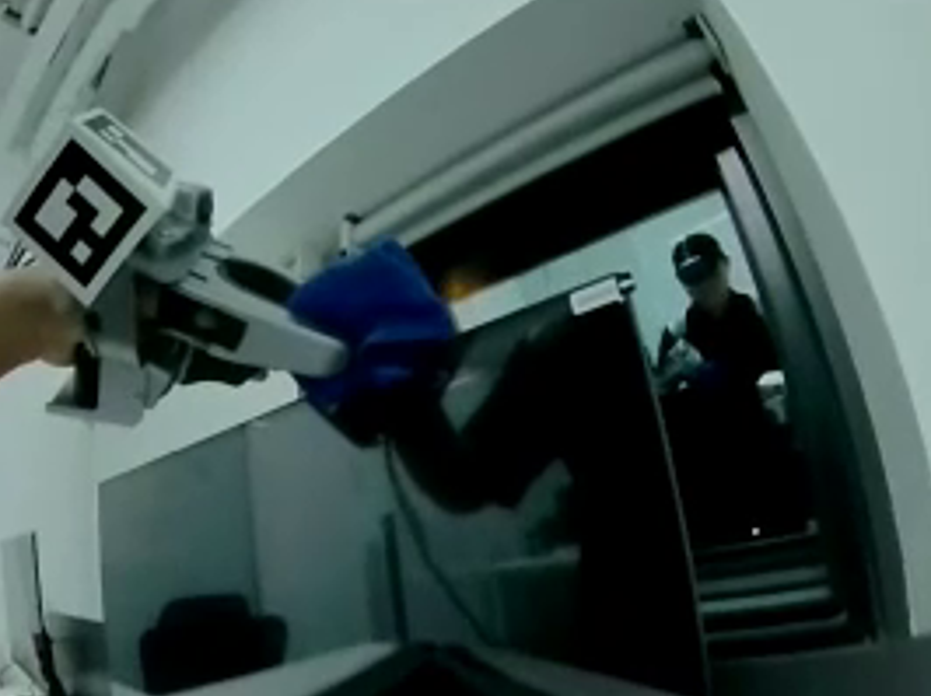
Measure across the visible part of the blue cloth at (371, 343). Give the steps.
Actual size ≈ 8.3 cm
Edge pixels: (321, 275), (412, 399)
Size in the image = √((412 − 321)² + (399 − 275)²) = 154 px
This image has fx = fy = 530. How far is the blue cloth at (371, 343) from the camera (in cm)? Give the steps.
Distance from the camera = focal length × actual size / size in the image = 530 × 8.3 / 154 = 28.6 cm
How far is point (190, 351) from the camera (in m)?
0.29
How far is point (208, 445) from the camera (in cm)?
39.5
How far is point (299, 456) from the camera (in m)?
0.32
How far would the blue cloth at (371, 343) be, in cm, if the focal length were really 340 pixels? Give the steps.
Distance from the camera = focal length × actual size / size in the image = 340 × 8.3 / 154 = 18.3 cm
